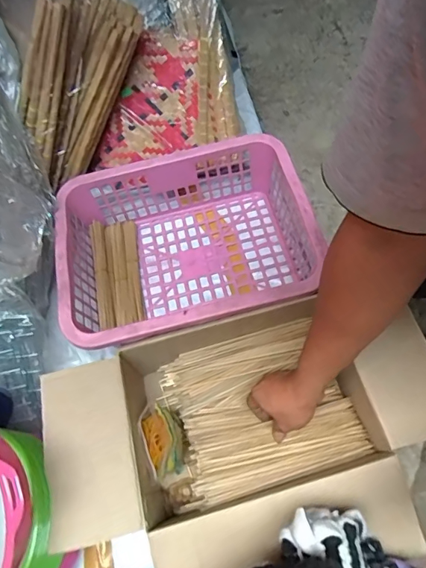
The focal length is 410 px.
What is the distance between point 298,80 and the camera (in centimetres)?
147.1

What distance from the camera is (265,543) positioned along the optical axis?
49.2cm

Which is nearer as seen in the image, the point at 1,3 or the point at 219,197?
the point at 1,3

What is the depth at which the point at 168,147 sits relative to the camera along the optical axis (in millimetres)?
797

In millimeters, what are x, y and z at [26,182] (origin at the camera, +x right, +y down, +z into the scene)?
(-295, -161, 641)

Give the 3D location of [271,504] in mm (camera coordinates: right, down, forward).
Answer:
(66, 248, 499)

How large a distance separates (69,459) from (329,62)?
154.8 cm

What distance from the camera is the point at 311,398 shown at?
50.3 cm

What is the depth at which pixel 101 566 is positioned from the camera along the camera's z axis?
23.97 inches

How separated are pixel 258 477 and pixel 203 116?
0.614 meters

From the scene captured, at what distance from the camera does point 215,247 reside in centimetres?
78.5

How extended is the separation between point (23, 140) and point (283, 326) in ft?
1.663

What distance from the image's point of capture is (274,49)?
155.1 centimetres

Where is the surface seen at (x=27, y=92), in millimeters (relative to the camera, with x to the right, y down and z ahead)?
(-289, -300, 620)

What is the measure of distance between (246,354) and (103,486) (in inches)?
10.36

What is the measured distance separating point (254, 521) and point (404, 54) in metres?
0.486

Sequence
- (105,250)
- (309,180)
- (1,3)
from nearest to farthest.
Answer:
1. (1,3)
2. (105,250)
3. (309,180)

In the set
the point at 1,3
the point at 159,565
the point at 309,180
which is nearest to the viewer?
the point at 159,565

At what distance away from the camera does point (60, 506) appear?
0.501m

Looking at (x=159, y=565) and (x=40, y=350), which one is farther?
(x=40, y=350)

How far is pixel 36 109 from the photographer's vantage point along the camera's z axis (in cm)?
63.2

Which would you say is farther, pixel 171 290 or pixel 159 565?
pixel 171 290

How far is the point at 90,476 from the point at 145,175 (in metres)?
0.478
